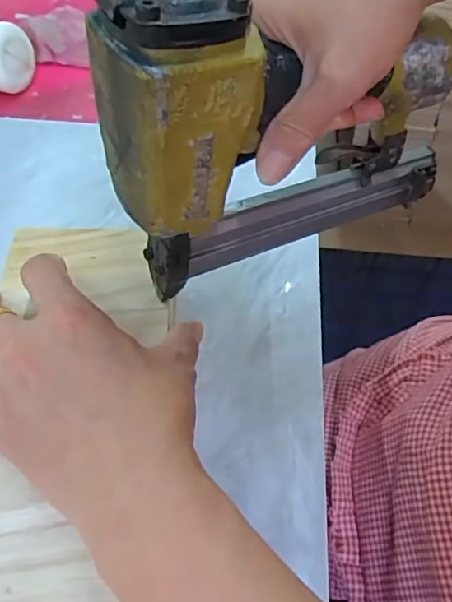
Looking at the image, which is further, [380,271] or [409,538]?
[380,271]

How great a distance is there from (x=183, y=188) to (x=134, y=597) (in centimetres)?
15.7

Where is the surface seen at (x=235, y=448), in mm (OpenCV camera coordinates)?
(6, 90, 341)

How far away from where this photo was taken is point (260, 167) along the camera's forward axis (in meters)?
0.26

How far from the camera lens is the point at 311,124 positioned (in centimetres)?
24.4

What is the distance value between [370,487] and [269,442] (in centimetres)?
10.0

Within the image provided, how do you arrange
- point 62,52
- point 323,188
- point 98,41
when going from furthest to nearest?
point 62,52, point 323,188, point 98,41

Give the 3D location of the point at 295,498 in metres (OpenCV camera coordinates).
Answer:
(0.042, 0.116, 0.327)

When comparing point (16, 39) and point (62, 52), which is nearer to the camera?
point (16, 39)

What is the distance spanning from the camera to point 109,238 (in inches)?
13.97

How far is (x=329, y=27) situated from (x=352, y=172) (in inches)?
4.97

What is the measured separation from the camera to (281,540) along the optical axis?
31.3 centimetres

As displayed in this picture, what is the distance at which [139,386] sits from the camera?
0.24 meters

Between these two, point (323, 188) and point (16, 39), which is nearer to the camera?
point (323, 188)

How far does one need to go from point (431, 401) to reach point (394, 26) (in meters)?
0.24

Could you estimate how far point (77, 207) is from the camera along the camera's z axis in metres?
0.46

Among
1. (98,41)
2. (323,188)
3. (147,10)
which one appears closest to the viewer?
(147,10)

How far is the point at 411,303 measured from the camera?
91.2 cm

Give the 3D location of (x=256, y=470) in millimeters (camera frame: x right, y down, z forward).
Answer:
(19, 101, 334)

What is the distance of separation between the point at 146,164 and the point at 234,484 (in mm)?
200

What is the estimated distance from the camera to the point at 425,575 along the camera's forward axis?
0.33 metres

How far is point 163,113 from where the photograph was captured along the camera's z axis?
203mm

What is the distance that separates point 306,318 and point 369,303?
1.840 feet
